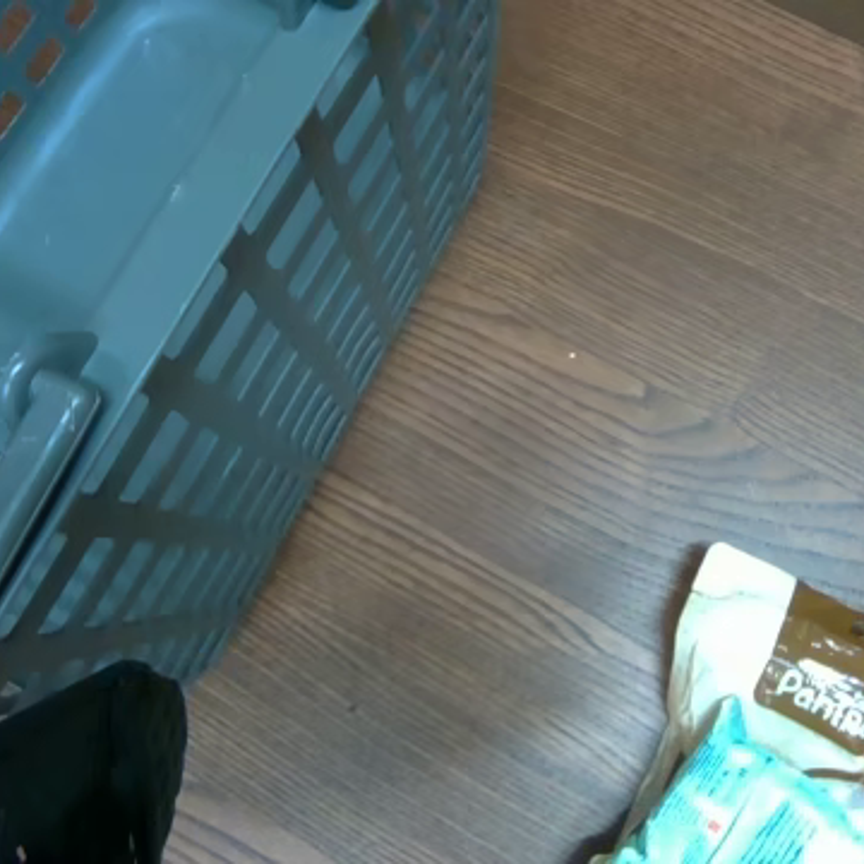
Would the blue-grey slatted basket near (126, 193) appear on the left or right if this photo were shown mirrored?
right

Is a small rightward camera yaw a good way to centre the snack bag near (810, 685)?
yes

Cropping away the half of the image without the part of the blue-grey slatted basket near (126, 193), which half would be kept, right or left?
left

